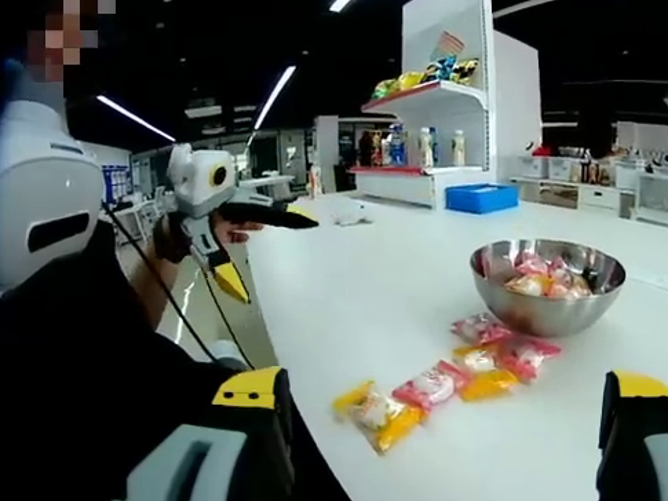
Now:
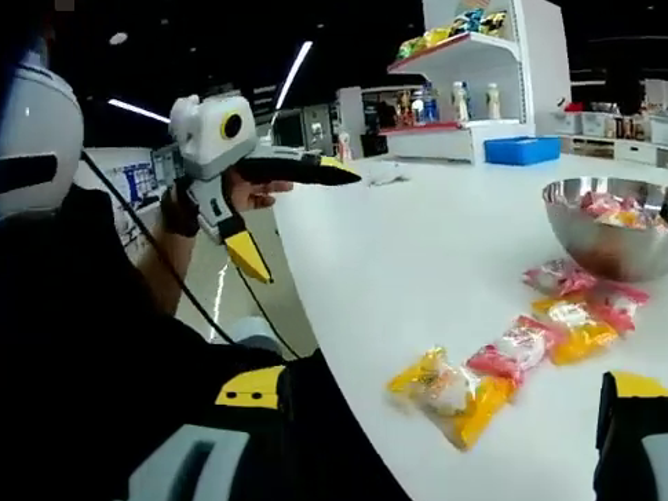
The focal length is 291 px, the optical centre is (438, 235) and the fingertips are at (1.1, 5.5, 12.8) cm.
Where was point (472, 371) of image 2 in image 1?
[394, 399]
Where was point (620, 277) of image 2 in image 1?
[535, 333]
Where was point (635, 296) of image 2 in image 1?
[546, 349]
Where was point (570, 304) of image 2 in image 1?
[483, 354]
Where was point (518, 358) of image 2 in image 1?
[429, 392]
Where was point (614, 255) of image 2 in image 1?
[527, 316]
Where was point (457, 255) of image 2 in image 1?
[400, 302]
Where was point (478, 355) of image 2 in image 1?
[400, 388]
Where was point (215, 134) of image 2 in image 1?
[206, 181]
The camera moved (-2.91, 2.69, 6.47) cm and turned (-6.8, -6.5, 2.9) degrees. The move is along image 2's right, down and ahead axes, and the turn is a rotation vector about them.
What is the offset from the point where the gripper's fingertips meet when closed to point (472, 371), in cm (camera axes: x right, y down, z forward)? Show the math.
Match in image 1: (394, 399)
Lens distortion: too large to triangulate
Estimated depth: about 18.7 cm
Right of the camera: about 2.4 cm
Down from the camera: about 9.6 cm
Offset = (right, down, depth) - fingertips = (2.4, 9.6, 18.7) - (1.1, 5.5, 12.8) = (1.3, 4.1, 5.9) cm
Between the fingers? no
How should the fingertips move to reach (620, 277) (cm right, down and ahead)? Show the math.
Match in image 1: (535, 333)
Lens distortion: too large to triangulate
Estimated depth: about 23.2 cm
Right of the camera: about 17.0 cm
Down from the camera: about 3.9 cm
Offset = (right, down, depth) - fingertips = (17.0, 3.9, 23.2) - (1.1, 5.5, 12.8) = (15.9, -1.6, 10.4) cm
Between the fingers? no
